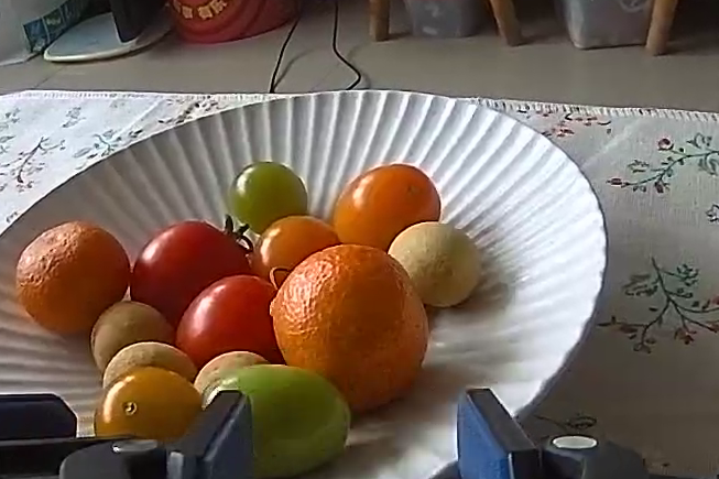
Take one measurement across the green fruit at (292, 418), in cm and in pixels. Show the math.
Physical span ≈ 2.6 cm
Edges: (274, 364), (310, 470)
Apparent span = sqrt((310 - 274)^2 + (470 - 364)^2) = 112 px
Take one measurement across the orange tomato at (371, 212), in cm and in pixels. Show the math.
Physical span ≈ 3.4 cm
Edges: (336, 234), (430, 178)
Apparent span = sqrt((430 - 336)^2 + (234 - 178)^2) = 109 px
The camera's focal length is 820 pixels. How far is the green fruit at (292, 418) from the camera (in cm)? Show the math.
Distance from the camera = focal length * physical span / apparent span = 820 * 2.6 / 112 = 19.0 cm
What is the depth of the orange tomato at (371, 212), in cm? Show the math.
Distance from the camera = focal length * physical span / apparent span = 820 * 3.4 / 109 = 25.6 cm
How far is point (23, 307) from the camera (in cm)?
25.9
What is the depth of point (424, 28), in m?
1.277
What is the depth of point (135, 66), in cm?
140.2
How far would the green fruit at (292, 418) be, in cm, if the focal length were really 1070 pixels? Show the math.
Distance from the camera = focal length * physical span / apparent span = 1070 * 2.6 / 112 = 24.8 cm
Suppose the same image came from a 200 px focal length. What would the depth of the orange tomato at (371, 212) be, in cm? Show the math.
Distance from the camera = focal length * physical span / apparent span = 200 * 3.4 / 109 = 6.2 cm
